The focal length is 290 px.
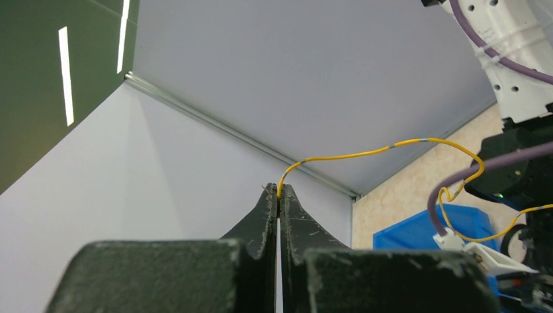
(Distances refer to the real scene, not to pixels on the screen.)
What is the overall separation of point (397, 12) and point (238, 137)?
24.95 inches

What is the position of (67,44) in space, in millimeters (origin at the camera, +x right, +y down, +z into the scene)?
(-1727, -925, 2355)

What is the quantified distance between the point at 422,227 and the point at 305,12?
0.586 m

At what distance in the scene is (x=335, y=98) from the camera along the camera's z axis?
87.1cm

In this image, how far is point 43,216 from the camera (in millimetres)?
655

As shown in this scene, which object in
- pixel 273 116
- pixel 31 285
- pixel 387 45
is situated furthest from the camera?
pixel 273 116

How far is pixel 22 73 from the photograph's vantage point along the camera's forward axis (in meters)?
2.113

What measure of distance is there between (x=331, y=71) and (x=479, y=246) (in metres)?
0.637

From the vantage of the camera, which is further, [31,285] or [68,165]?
[68,165]

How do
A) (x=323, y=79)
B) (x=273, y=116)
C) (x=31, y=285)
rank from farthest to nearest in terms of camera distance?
(x=273, y=116), (x=323, y=79), (x=31, y=285)

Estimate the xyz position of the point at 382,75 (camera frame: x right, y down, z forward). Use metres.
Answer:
(0.296, -0.225, 0.789)

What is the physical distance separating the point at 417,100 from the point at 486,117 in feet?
0.579

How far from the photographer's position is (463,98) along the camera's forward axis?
0.781 m

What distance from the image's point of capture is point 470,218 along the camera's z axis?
56.6 centimetres

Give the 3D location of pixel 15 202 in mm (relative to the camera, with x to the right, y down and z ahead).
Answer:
(-592, 104, 648)

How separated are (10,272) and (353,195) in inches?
40.21

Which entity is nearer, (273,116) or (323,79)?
(323,79)

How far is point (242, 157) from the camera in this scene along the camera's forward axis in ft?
3.343

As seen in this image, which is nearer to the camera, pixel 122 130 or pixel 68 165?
pixel 68 165

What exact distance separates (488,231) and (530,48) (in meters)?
0.381

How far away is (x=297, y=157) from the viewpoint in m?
1.083

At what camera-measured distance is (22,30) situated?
203.9 cm

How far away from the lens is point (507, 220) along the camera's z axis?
55.1cm
